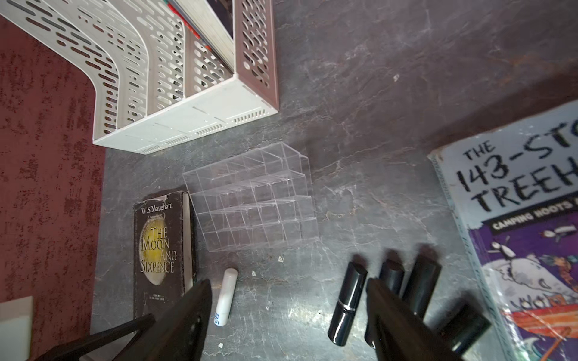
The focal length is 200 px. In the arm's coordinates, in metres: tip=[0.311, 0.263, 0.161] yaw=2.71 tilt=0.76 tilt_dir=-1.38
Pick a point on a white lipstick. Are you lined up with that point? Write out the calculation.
White lipstick: at (226, 297)
Going straight down, the gripper lands at: (351, 242)
Gap right in the image ≈ -0.169 m
Gap up in the image ≈ -0.081 m
Image right, in the arm's axes = (cos(yaw), sin(yaw)) = (cos(2.71), sin(2.71)) = (-0.908, 0.418)
Image up, in the arm's axes = (-sin(yaw), cos(yaw)) = (-0.418, -0.908)
Move = gap right × image right + gap up × image up = -0.169 × (-0.908, 0.418) + (-0.081) × (-0.418, -0.908) = (0.187, 0.003) m
New position = tip + move = (0.311, 0.263) + (0.187, 0.003) = (0.498, 0.266) m
Distance to move = √(0.187² + 0.003²) = 0.187 m
Lined up (within 0.02 m)? 0.187 ≥ 0.02, so no
